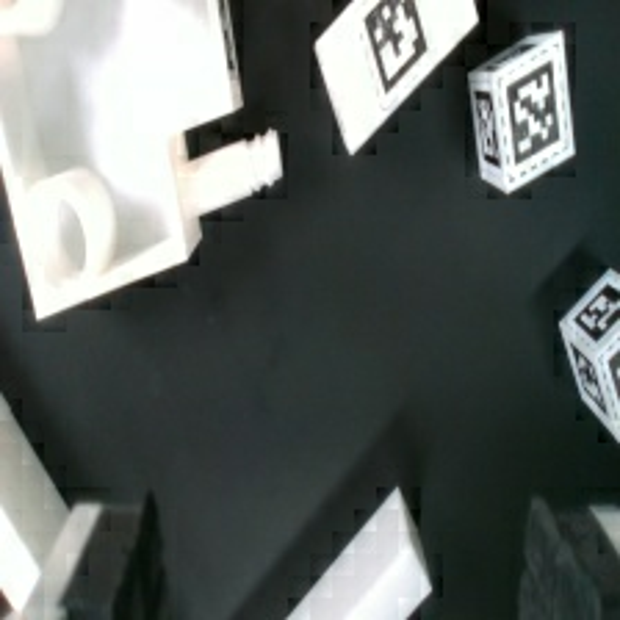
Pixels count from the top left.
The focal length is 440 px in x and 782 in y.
The picture puts the spot at (325,139) at a depth of 22 cm.
In the comparison between the spot at (372,518) and the spot at (397,114), the closer to the camera is the spot at (397,114).
From the lens, the spot at (264,26) is about 21 cm away.
The distance between the camera and the spot at (142,452) comes out to 24 cm.
The spot at (571,383) lies at a distance from the spot at (117,134) of about 25 cm.
